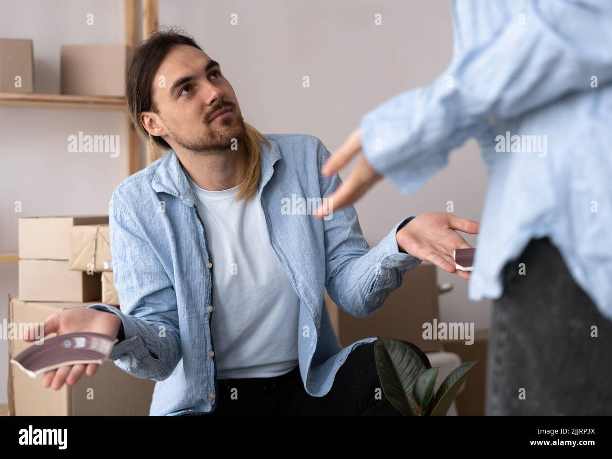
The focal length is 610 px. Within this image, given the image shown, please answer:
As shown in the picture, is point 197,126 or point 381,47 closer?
point 197,126

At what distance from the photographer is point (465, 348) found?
2.49 m

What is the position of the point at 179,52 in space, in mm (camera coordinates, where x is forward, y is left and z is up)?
(1476, 307, 429)

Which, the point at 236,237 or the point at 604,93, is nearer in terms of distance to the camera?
the point at 604,93

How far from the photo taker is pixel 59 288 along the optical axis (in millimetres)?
1829

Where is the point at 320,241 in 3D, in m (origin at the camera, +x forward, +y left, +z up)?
(1.40, -0.03, -0.03)

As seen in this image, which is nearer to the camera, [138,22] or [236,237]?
[236,237]

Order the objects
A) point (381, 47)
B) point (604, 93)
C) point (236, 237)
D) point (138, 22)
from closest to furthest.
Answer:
point (604, 93) → point (236, 237) → point (138, 22) → point (381, 47)

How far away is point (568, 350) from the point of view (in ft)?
1.69

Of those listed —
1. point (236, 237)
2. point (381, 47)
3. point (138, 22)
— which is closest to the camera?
point (236, 237)

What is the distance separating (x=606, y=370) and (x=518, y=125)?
23 centimetres

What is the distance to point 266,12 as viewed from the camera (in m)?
2.44

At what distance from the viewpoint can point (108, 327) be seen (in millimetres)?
976

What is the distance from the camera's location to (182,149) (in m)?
1.44

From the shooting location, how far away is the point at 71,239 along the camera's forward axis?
1.78 metres

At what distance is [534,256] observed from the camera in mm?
528

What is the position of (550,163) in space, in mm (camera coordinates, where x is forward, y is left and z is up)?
(509, -204, 55)

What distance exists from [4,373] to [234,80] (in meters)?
1.39

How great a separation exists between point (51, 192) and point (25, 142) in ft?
0.63

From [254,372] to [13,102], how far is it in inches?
50.1

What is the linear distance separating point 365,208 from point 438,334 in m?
0.61

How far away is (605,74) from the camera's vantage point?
49cm

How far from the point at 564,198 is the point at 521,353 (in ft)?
0.46
